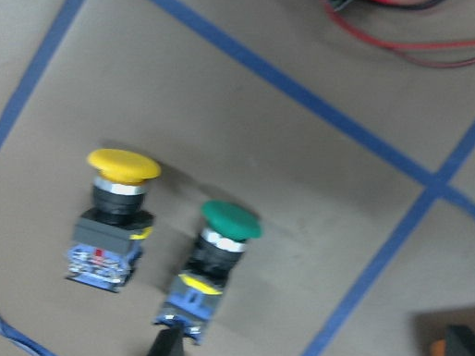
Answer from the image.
Operator: Sweeping your eyes across this photo in one direction, from which side, right or left, should you start so that the green button at (x=238, y=225) is seen before the yellow mushroom-capped push-button at (x=119, y=166)?
Robot: right
Operator: Splitting the picture with one vertical line so the yellow mushroom-capped push-button at (x=119, y=166) and the green button at (x=238, y=225) land on different sides, which side gets the green button at (x=238, y=225): left or right?
Robot: right
